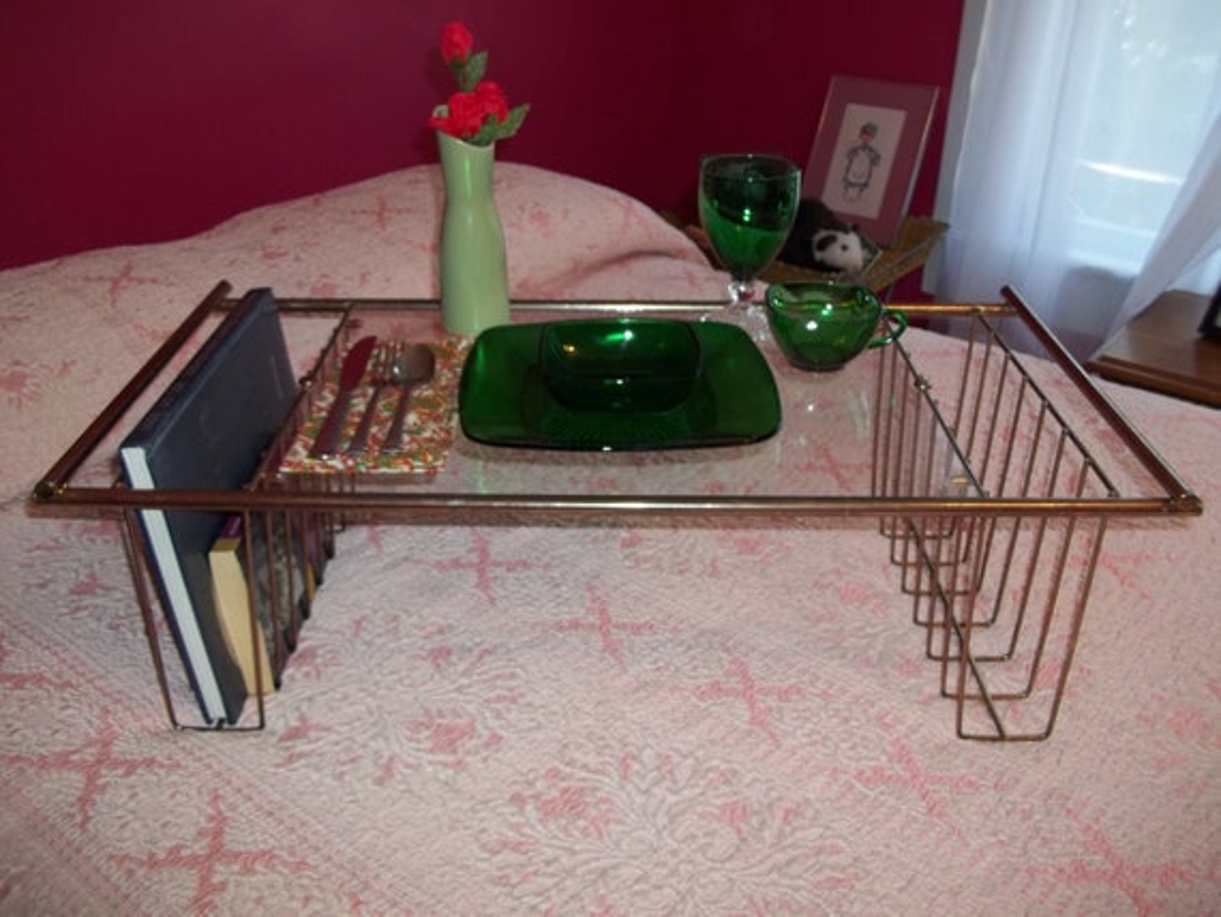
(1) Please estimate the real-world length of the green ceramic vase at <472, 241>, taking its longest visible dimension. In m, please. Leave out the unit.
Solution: 0.146
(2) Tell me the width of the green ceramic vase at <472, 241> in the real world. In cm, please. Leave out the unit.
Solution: 4.8
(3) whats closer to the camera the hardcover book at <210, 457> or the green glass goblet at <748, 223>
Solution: hardcover book
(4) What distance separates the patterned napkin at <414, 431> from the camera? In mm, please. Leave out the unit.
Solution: 1033
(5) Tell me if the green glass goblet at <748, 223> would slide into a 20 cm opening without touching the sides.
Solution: yes
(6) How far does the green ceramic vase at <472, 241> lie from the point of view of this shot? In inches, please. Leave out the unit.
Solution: 45.5
